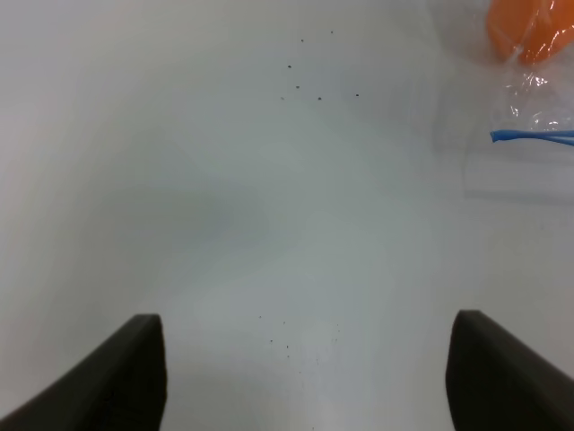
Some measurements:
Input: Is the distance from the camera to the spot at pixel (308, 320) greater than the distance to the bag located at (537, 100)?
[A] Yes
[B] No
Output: B
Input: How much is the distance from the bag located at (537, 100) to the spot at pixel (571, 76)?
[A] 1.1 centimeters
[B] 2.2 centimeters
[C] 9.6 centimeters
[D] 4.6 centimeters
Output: D
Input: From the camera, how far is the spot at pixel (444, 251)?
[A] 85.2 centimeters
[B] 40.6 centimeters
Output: B
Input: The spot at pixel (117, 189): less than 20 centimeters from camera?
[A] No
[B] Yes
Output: A
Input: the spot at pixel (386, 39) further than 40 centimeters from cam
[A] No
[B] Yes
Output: B
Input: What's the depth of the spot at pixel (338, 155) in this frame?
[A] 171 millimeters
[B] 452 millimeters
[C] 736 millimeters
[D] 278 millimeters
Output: B
